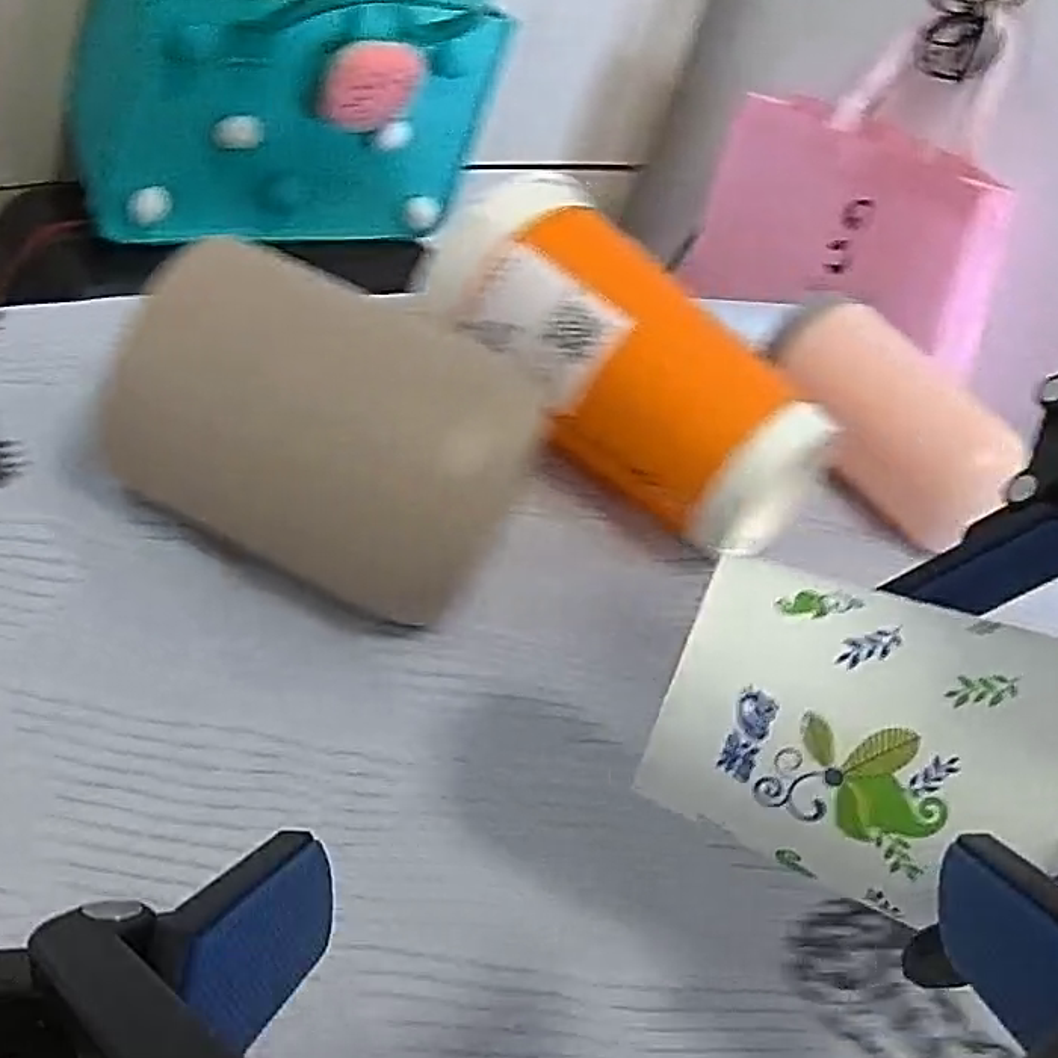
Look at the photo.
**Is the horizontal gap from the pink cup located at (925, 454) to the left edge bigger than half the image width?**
Yes

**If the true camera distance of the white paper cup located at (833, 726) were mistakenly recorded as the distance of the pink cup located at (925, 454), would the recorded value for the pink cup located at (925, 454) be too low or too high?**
Too low

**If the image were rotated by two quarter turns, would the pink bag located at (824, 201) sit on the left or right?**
Left

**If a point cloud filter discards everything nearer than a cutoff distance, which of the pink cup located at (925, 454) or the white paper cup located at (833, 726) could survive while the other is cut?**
The pink cup

